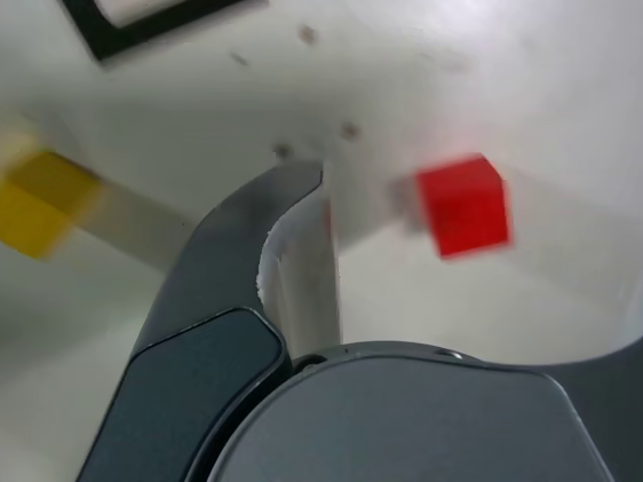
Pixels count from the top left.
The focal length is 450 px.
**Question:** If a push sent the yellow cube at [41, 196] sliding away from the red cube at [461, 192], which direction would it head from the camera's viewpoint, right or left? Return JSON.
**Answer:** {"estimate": "left"}

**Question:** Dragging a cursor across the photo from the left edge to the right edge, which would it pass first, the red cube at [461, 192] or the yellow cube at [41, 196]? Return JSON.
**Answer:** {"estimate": "the yellow cube"}

